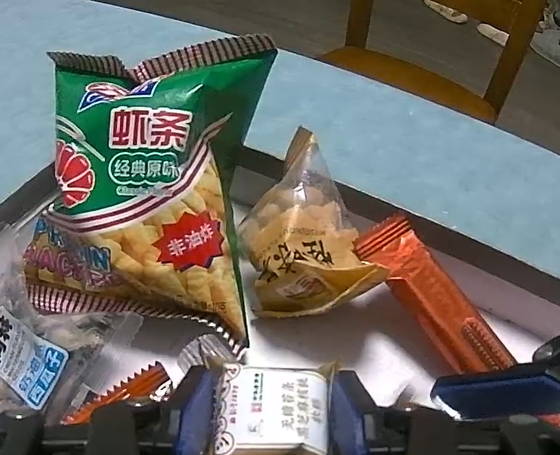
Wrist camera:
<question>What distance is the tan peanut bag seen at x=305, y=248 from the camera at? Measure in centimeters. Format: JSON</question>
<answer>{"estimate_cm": 21.3}</answer>
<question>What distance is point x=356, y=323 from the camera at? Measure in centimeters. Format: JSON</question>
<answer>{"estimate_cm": 23.4}</answer>
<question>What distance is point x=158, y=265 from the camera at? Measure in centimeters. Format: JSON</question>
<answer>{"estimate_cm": 19.8}</answer>
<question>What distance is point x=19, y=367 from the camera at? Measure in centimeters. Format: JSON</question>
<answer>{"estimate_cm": 18.7}</answer>
